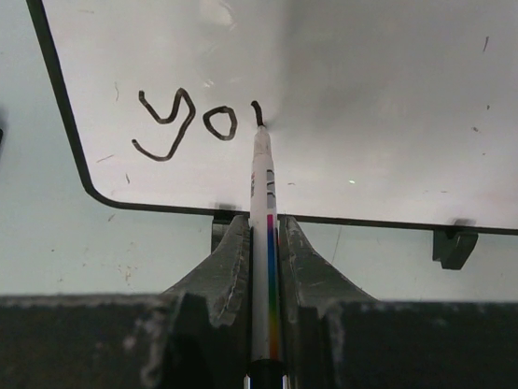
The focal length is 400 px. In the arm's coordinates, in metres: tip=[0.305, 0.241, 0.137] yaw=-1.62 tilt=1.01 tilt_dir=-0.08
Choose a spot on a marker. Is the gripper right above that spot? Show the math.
Marker: at (267, 368)
Spot straight below the gripper: (267, 225)
Error right in the image ~ -0.003 m
Error up in the image ~ -0.031 m
Image right, in the arm's axes = (cos(yaw), sin(yaw)) = (cos(-1.62), sin(-1.62)) = (-0.049, -0.999)
Image up, in the arm's axes = (-sin(yaw), cos(yaw)) = (0.999, -0.049)
Move = error right * image right + error up * image up = -0.003 * (-0.049, -0.999) + (-0.031) * (0.999, -0.049) = (-0.031, 0.005) m
New position = tip + move = (0.305, 0.241) + (-0.031, 0.005) = (0.274, 0.246) m
Distance to move = sqrt((-0.031)**2 + 0.005**2) = 0.031 m
Lined up (within 0.02 m)? 0.031 >= 0.02, so no
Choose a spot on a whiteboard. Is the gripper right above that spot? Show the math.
Whiteboard: at (456, 89)
Spot straight below the gripper: (267, 225)
Error right in the image ~ 0.089 m
Error up in the image ~ 0.063 m
Image right, in the arm's axes = (cos(yaw), sin(yaw)) = (cos(-1.62), sin(-1.62)) = (-0.049, -0.999)
Image up, in the arm's axes = (-sin(yaw), cos(yaw)) = (0.999, -0.049)
Move = error right * image right + error up * image up = 0.089 * (-0.049, -0.999) + 0.063 * (0.999, -0.049) = (0.059, -0.092) m
New position = tip + move = (0.305, 0.241) + (0.059, -0.092) = (0.364, 0.149) m
Distance to move = sqrt(0.059**2 + (-0.092)**2) = 0.109 m
Lined up (within 0.02 m)? 0.109 >= 0.02, so no
